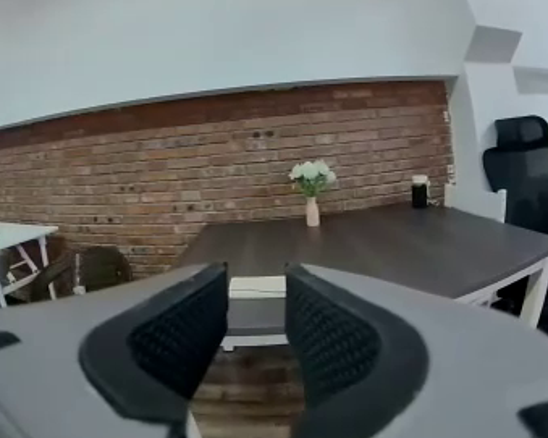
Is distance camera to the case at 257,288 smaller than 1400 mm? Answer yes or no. Yes.
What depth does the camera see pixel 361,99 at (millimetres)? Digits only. 1148
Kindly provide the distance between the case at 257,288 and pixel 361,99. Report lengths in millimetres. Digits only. 1068
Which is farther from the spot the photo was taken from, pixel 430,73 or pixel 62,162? pixel 62,162
